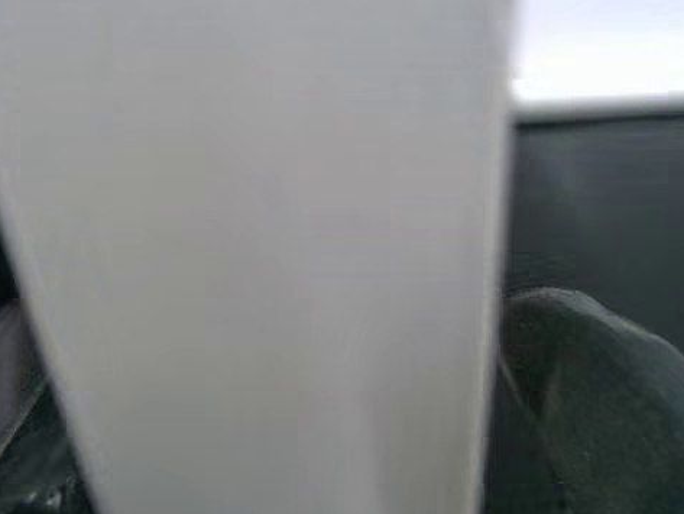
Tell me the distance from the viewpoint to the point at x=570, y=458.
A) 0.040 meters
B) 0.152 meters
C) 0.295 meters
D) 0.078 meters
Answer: D
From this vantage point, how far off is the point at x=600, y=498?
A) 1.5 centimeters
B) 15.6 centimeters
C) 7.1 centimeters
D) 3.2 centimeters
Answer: C
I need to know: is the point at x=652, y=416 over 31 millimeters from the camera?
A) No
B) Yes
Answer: B
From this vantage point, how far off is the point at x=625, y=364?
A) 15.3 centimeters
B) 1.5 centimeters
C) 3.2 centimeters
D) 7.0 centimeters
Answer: D
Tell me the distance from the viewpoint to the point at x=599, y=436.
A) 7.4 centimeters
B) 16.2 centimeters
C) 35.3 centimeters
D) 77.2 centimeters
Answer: A
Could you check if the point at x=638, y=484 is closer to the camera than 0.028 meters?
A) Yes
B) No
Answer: B
